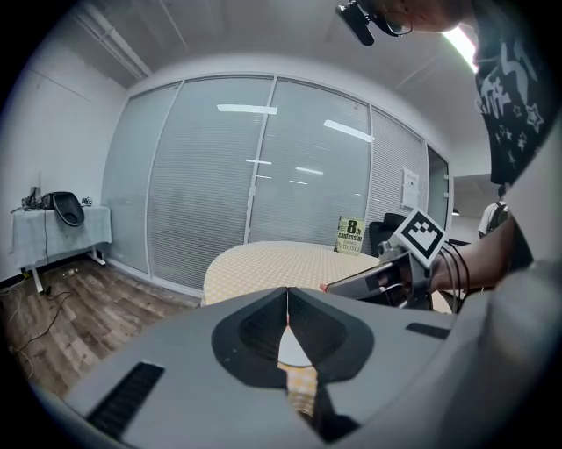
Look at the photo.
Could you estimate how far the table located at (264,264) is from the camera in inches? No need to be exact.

21 inches

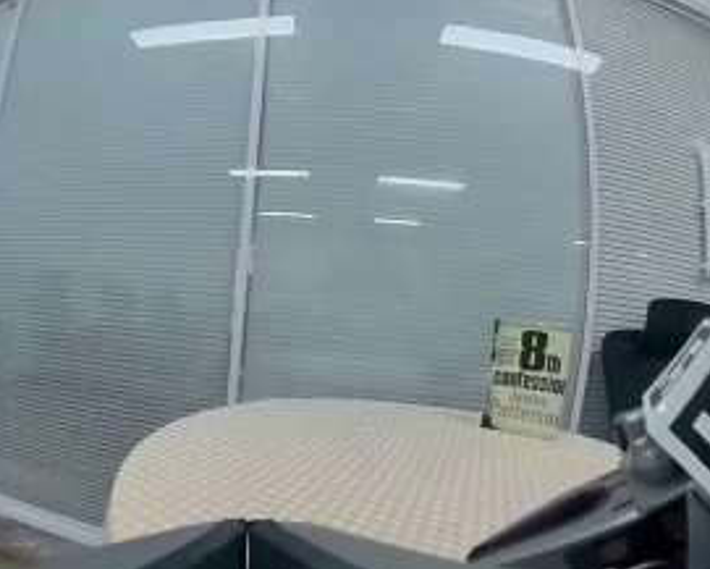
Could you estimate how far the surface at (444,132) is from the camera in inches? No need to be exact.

50 inches

